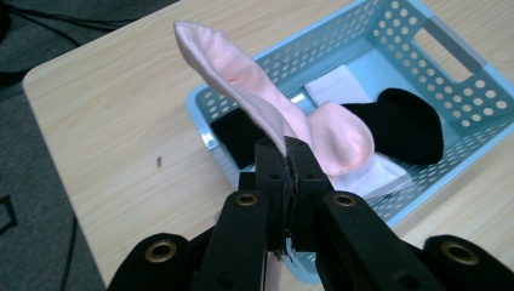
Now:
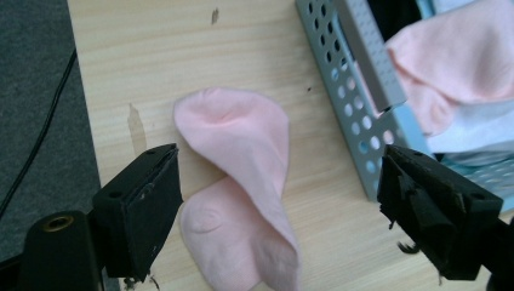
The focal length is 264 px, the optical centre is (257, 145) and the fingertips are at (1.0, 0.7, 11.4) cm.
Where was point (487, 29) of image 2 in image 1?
[326, 128]
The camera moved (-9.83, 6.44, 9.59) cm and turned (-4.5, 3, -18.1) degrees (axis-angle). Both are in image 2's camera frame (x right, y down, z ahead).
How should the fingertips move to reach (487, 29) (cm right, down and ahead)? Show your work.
Same point in image 1: (326, 128)
Lens distortion: small
Corrected for the turn = (326, 128) rotated by (4.5, -3, 18.1) degrees = (317, 128)
Disparity in x = 317 − 487 = -170 px
Pixels from centre = 317 − 257 = 60 px
Depth = (focal length × move right − pixels from centre × move ahead) ÷ disparity = (264 × (-9.83) − 60 × 9.59) ÷ (-170) = (-2595.12 − 575.4) ÷ (-170) = -3170.52 ÷ (-170) = 18.7 cm
Right of the camera ≈ 16.5 cm
Down from the camera ≈ -8.3 cm
Offset = (right, down, depth) − fingertips = (16.5, -8.3, 18.7) − (1.0, 0.7, 11.4) = (15.5, -9.0, 7.3) cm
Between the fingers? no
